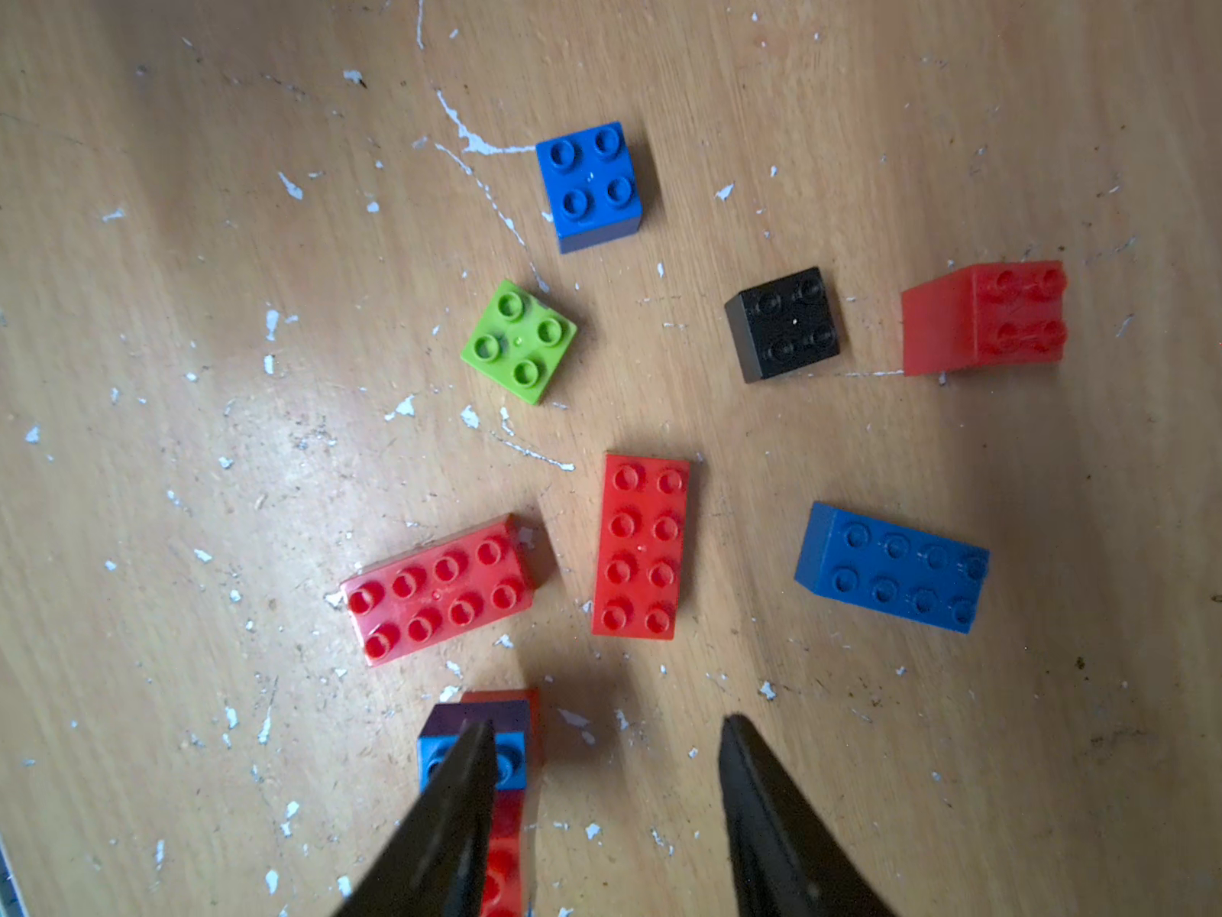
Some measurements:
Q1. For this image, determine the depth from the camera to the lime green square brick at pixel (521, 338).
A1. 18.3 cm from the camera.

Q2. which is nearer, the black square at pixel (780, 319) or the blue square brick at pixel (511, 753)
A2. The blue square brick is closer.

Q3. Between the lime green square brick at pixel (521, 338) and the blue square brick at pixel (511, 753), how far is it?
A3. That's roughly 12.5 cm.

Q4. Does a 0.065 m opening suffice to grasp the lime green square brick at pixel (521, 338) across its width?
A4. yes

